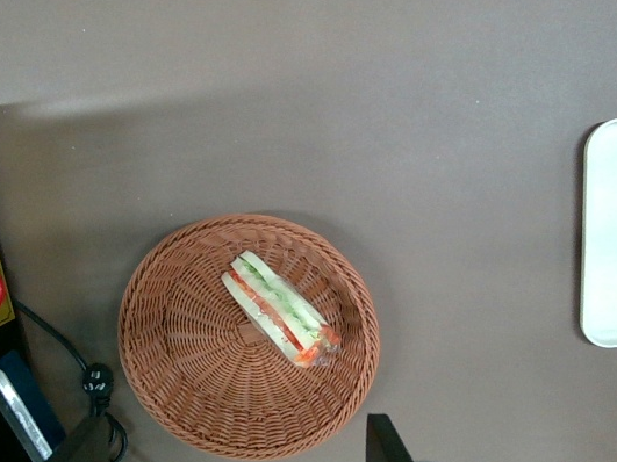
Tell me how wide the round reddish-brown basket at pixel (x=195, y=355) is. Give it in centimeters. 29.5 centimeters
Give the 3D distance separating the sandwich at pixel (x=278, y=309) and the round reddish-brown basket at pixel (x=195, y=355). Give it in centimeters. 16.5 centimeters
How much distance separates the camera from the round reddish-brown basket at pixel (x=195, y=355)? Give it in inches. 21.8 inches
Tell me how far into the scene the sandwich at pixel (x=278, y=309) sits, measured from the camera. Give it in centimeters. 45.1 centimeters
